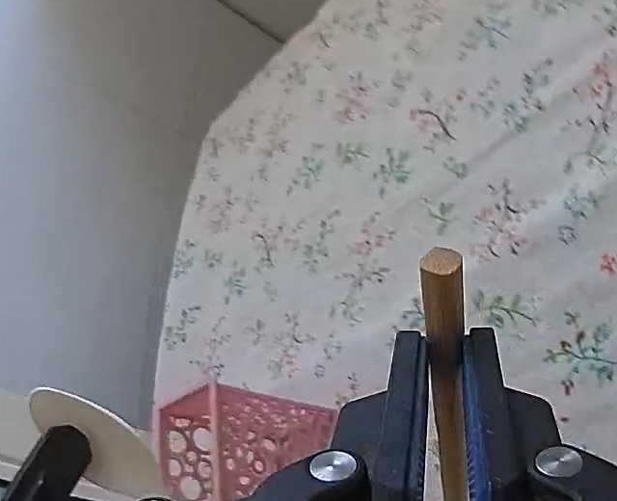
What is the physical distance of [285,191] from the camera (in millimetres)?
547

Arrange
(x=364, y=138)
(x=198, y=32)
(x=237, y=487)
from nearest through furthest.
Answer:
(x=237, y=487)
(x=364, y=138)
(x=198, y=32)

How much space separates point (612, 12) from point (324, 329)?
0.301 m

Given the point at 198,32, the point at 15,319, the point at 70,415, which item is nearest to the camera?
the point at 70,415

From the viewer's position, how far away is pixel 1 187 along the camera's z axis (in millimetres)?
687

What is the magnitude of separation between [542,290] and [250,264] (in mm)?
312

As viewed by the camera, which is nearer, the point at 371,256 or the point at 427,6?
the point at 371,256

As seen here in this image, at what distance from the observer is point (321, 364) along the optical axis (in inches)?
16.66

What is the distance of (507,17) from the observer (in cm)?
39.2

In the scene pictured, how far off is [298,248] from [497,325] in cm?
22.2

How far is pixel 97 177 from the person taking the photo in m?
0.797

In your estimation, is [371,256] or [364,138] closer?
[371,256]

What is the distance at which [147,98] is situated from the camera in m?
0.912

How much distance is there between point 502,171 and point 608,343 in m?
0.137

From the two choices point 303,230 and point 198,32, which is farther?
point 198,32

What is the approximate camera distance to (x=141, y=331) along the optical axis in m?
0.758

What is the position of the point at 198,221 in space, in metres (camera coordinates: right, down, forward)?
(-0.126, -0.031, 0.665)

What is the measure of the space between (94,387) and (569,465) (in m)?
0.694

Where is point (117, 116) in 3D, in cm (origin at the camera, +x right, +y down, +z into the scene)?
(-29.8, -19.4, 85.6)

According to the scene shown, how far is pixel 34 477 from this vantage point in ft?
0.628

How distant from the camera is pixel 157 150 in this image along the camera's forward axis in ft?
2.920

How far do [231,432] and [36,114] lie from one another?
62.0 cm

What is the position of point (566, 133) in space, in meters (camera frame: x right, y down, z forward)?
(0.151, -0.069, 0.321)
